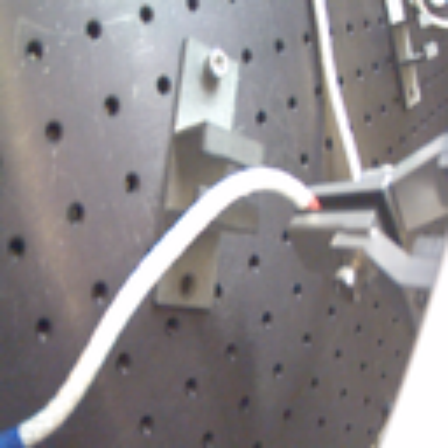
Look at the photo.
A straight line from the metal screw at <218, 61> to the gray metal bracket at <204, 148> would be 0.045 m long.
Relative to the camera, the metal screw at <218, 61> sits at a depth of 0.156 m.
